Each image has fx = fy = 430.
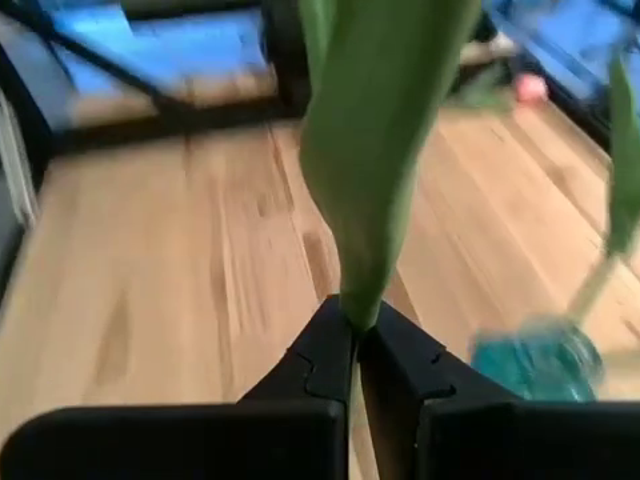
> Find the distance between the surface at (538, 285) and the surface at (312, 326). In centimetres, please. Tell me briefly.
approx 40.3 centimetres
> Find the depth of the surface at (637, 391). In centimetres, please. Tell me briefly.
Estimated at 35.0 centimetres.
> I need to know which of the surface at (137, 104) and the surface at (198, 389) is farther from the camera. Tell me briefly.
The surface at (137, 104), I'd say.
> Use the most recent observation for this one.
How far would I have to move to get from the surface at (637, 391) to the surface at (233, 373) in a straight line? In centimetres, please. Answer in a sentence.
That's roughly 33.7 centimetres.
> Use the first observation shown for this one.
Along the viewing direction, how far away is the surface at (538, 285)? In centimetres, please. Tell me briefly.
Looks like 42.5 centimetres.
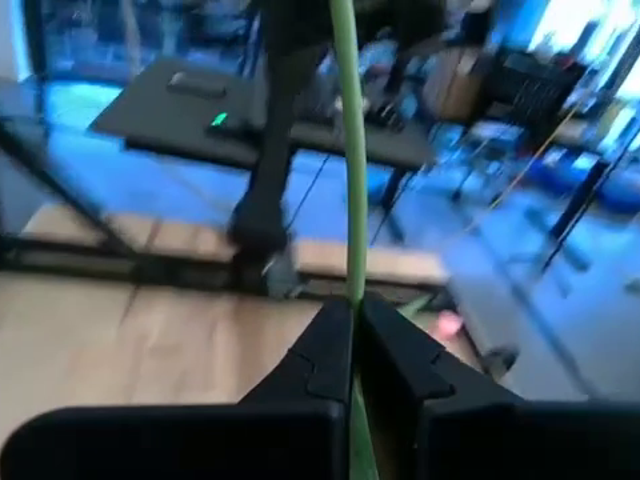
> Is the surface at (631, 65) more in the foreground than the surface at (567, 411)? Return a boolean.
False
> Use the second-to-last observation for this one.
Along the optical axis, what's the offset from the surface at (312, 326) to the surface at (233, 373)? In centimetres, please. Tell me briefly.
by 29.4 centimetres
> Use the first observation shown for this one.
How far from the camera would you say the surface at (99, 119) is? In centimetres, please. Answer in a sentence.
The camera is 64.9 centimetres from the surface at (99, 119).
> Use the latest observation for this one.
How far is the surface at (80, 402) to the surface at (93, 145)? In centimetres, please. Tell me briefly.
About 247.9 centimetres.
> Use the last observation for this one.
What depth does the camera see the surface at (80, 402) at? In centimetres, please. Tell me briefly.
Somewhere near 48.5 centimetres.
